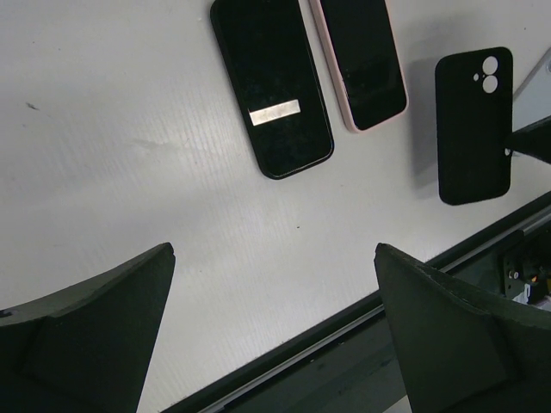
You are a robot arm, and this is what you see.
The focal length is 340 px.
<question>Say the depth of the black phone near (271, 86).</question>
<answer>11.1 in</answer>
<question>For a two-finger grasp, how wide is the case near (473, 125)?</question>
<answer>3.0 in</answer>
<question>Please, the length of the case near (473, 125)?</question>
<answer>5.8 in</answer>
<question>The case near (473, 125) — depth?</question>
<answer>13.2 in</answer>
